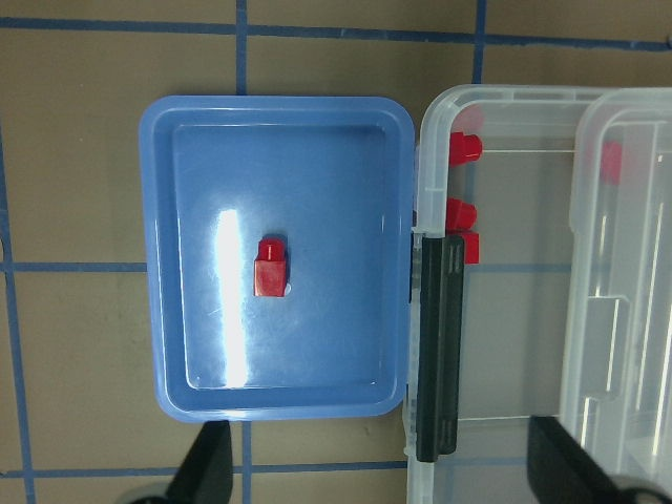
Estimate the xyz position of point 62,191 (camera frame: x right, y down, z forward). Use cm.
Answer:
(-27.6, -6.2, 48.6)

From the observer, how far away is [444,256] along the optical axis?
0.349 metres

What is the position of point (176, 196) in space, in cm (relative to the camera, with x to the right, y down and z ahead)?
(-16.4, -5.8, 49.4)

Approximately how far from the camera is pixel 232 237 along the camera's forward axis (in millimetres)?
507

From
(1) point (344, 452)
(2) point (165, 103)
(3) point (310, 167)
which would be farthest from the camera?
(1) point (344, 452)

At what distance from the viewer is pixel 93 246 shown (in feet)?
1.633

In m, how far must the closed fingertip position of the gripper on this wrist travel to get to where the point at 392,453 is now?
0.446

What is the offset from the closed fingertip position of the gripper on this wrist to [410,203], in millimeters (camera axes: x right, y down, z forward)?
(58, -108, 324)

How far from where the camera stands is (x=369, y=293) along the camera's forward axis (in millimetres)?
529

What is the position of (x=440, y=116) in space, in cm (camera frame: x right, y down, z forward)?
(7.1, -9.7, 34.1)

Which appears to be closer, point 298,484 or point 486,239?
point 486,239

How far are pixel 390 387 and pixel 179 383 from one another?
226 millimetres

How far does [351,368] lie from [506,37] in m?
0.385

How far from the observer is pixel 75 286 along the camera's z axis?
1.652 feet

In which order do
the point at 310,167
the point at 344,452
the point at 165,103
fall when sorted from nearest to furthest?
the point at 165,103
the point at 310,167
the point at 344,452

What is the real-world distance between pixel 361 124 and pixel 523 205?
196 millimetres

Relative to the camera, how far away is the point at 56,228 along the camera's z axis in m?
0.492

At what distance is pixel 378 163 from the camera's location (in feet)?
1.656

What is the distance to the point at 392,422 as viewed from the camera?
560 millimetres

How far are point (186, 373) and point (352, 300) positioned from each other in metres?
0.196

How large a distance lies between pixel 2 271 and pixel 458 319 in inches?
17.85

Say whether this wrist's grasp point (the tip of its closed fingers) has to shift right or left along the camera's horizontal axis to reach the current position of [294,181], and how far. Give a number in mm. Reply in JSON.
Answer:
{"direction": "left", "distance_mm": 58}

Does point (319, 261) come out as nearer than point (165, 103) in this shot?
No

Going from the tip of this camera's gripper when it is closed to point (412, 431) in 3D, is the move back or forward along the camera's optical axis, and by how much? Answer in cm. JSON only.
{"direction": "forward", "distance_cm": 22.4}

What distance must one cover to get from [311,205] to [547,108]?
24.1 cm

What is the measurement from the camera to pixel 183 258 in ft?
1.659

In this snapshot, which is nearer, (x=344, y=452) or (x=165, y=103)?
(x=165, y=103)
